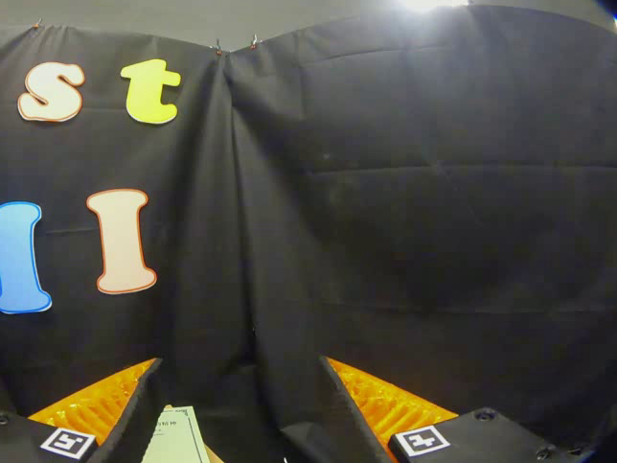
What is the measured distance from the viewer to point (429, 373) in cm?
60.5

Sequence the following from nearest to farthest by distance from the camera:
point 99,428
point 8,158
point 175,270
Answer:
point 99,428 → point 8,158 → point 175,270

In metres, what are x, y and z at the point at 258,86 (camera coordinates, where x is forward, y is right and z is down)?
(0.901, -0.141, -0.542)

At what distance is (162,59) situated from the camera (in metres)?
0.823

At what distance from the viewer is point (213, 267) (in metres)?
0.820

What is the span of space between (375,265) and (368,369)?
11.42 inches

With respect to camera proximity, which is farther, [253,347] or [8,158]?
[253,347]

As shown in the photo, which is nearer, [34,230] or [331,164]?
[34,230]

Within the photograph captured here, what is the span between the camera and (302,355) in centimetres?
74.7

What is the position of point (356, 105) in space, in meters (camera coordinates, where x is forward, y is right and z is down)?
(0.744, 0.142, -0.369)

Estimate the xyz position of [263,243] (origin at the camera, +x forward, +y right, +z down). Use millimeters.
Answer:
(816, -119, 38)

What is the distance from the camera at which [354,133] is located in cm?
74.4

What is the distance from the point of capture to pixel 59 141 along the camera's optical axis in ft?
1.841

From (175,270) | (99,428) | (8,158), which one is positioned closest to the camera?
(99,428)

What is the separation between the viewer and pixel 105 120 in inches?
26.54

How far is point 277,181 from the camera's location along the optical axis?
2.791 feet

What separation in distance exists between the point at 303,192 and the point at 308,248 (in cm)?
17.0

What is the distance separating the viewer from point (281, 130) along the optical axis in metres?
0.851

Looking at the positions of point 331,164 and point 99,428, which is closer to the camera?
point 99,428

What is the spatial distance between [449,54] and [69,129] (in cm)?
103.2

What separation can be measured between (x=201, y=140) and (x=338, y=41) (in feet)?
1.853

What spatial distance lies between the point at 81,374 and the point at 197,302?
1.323 ft

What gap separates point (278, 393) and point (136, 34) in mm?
1382
